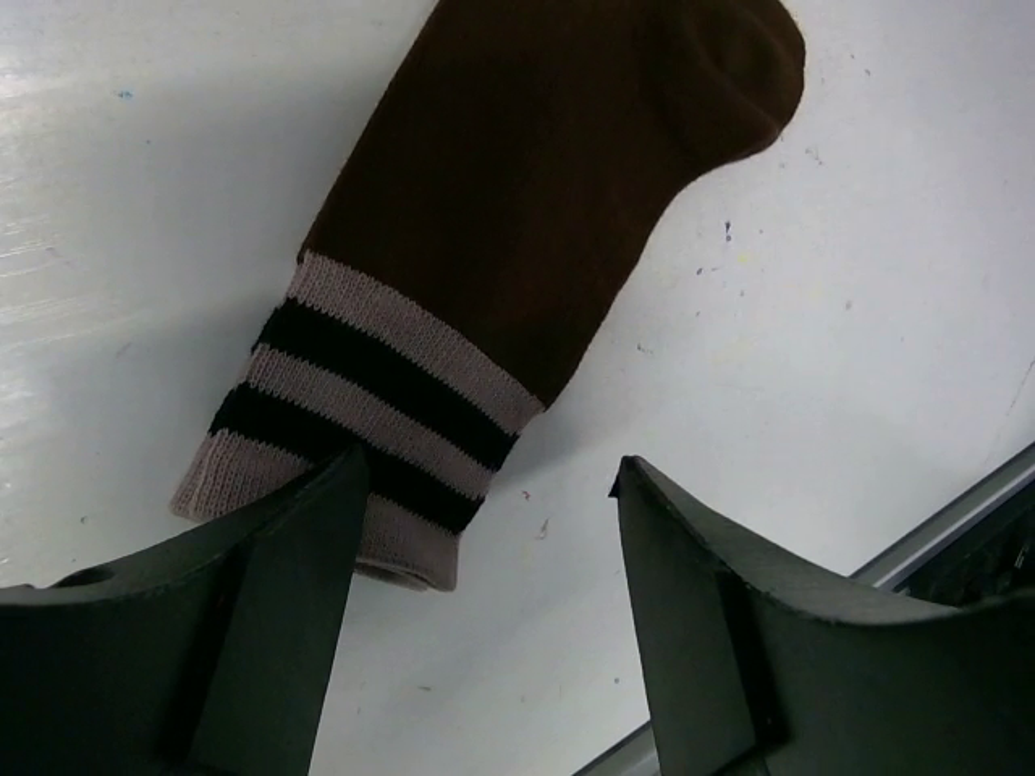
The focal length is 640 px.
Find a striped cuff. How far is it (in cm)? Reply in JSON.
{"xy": [350, 364], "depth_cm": 14.3}
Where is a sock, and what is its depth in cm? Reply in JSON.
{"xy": [537, 130], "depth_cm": 15.0}
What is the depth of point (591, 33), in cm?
15.0
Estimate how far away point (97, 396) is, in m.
0.124
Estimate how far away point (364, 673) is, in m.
0.174
